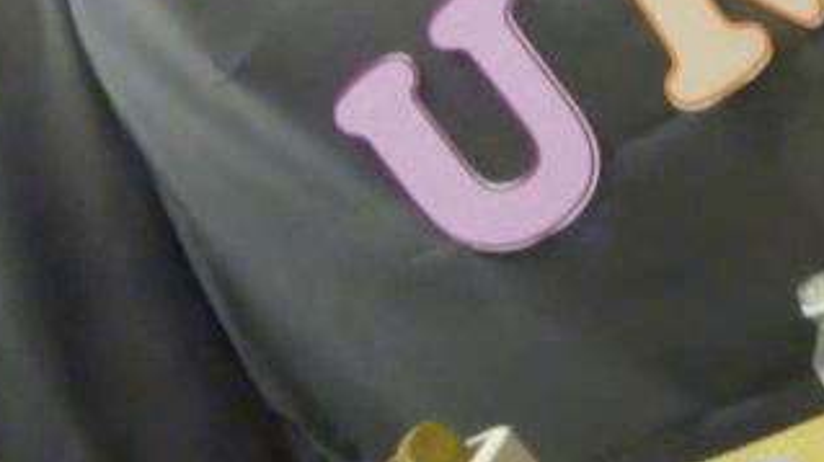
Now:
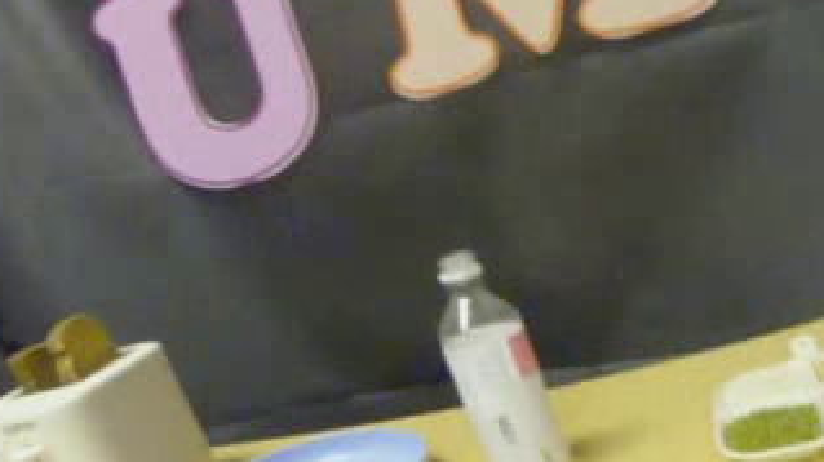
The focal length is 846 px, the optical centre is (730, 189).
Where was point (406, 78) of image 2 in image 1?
[681, 89]
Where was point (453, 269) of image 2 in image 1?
[815, 298]
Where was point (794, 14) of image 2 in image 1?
out of view
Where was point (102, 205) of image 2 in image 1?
[403, 294]
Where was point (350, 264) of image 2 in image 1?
[675, 289]
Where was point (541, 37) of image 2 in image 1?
[808, 9]
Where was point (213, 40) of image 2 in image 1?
[464, 103]
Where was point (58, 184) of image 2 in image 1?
[352, 274]
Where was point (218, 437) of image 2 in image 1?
out of view
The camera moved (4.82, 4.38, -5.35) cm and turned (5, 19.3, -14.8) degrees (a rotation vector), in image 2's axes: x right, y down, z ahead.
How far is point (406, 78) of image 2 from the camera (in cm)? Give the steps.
In image 1: (681, 89)
Lens distortion: too large to triangulate
Estimated depth ≈ 90.6 cm
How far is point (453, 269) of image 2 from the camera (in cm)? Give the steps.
In image 1: (815, 298)
Lens distortion: too large to triangulate
Estimated depth ≈ 56.9 cm
